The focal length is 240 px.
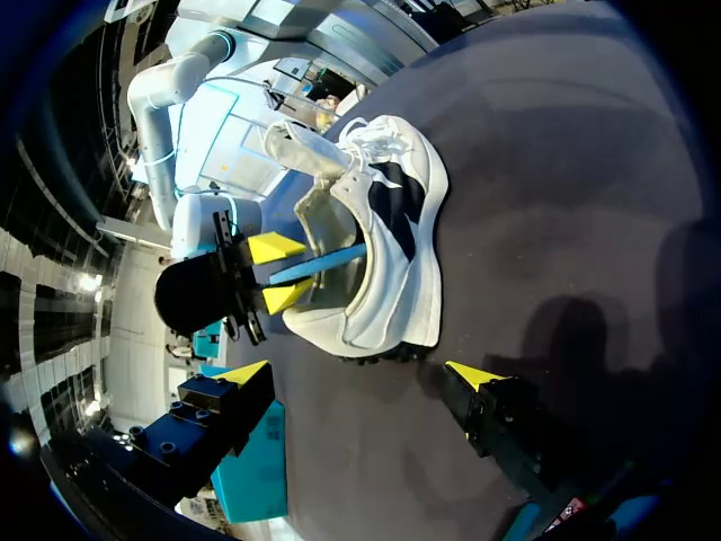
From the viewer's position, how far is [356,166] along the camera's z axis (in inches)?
7.20

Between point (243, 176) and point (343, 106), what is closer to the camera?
point (343, 106)

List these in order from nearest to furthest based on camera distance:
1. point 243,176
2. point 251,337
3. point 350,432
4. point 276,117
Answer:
1. point 251,337
2. point 350,432
3. point 276,117
4. point 243,176

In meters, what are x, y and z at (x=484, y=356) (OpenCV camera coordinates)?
(0.099, 0.063, 0.160)

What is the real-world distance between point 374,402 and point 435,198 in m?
0.219

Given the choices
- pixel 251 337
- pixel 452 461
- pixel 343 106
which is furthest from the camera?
pixel 343 106

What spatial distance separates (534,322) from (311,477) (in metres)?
0.382

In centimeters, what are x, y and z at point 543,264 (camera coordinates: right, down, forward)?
(13.8, -0.9, 13.9)

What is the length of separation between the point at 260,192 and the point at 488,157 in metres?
4.166

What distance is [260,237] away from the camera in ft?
0.546

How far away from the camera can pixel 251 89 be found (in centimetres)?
213.2

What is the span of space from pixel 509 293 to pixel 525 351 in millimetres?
46

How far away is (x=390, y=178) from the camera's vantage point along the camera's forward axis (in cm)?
19.6

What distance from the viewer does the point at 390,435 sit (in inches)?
8.03

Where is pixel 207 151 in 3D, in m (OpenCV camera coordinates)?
(-1.339, -1.104, 1.591)

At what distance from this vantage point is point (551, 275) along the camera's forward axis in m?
0.132

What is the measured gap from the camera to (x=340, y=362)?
291 millimetres

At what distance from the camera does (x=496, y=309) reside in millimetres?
163

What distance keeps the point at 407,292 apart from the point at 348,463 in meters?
0.235

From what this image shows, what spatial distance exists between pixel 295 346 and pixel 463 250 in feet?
1.034

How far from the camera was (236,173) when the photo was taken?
127.36 inches

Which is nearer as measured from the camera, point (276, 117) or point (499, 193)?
point (499, 193)

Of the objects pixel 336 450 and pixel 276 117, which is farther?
pixel 276 117
